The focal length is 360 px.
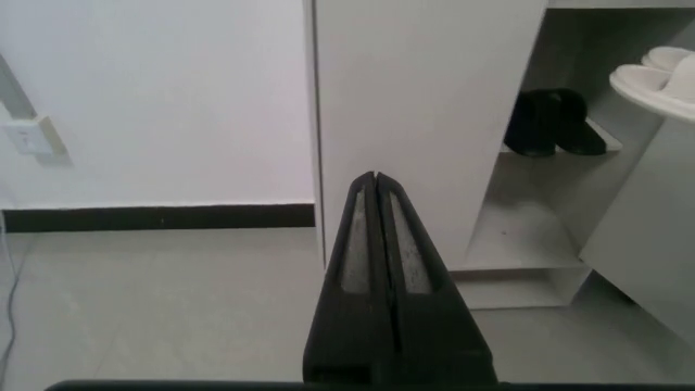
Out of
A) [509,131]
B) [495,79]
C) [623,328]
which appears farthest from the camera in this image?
[623,328]

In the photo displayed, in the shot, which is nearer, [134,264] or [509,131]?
[509,131]

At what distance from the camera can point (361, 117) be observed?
0.407 meters

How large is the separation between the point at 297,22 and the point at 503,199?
1.708 feet

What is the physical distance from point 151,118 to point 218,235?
291mm

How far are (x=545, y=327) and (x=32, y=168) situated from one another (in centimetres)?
108.0

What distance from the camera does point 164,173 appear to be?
2.467 feet

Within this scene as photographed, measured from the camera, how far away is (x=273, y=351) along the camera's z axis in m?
0.627

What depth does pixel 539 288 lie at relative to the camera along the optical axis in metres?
0.712

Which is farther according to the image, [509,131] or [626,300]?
[626,300]

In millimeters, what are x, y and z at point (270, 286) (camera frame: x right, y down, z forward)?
(-157, 176, 730)

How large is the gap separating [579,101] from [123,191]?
35.58 inches

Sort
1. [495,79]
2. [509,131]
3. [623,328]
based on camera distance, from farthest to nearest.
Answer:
[623,328]
[509,131]
[495,79]

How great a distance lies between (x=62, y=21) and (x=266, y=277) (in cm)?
56.3

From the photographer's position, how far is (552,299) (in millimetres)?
704

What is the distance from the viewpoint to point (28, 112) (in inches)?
25.56

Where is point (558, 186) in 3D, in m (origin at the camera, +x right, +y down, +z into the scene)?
(0.416, -0.028, 0.696)

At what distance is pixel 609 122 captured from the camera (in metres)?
0.564

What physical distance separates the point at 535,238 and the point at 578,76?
0.301 meters

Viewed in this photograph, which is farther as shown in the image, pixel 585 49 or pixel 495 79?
pixel 585 49

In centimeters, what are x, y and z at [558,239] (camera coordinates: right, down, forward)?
(39.4, 7.3, 65.9)

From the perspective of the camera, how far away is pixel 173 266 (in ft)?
2.507

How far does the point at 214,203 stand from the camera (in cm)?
80.5
